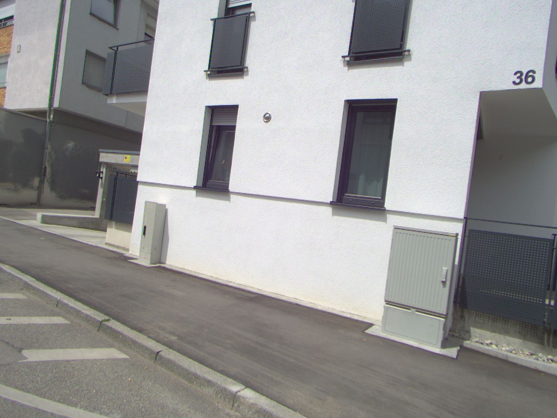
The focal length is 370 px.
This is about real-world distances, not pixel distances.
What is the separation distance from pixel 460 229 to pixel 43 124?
15235 millimetres

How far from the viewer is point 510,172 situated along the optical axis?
691 centimetres

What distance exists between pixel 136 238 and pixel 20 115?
930cm

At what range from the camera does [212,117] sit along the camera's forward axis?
7415 millimetres

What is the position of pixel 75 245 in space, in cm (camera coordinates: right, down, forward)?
(-473, 82, 859)

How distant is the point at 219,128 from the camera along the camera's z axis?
7.58 m

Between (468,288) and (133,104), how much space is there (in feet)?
26.0

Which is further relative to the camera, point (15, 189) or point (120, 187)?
point (15, 189)

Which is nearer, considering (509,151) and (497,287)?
(497,287)

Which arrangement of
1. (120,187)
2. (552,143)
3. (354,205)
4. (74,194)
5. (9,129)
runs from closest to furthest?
1. (354,205)
2. (552,143)
3. (120,187)
4. (9,129)
5. (74,194)

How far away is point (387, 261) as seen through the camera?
17.9 feet

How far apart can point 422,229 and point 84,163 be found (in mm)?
15110

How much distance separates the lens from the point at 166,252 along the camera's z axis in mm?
7697

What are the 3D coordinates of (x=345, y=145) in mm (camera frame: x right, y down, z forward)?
(1064, -968, 5992)

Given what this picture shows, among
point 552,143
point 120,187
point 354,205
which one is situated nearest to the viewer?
point 354,205

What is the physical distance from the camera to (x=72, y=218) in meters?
11.8

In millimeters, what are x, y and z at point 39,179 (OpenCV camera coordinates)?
(-9367, -1098, 14395)

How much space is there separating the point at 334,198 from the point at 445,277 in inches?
79.5

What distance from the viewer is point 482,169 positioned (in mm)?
7156

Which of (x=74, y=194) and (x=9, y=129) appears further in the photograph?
(x=74, y=194)

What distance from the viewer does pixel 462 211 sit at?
499cm

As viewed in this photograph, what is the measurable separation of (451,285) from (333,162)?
2435 millimetres

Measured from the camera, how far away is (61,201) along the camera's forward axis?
50.1 ft
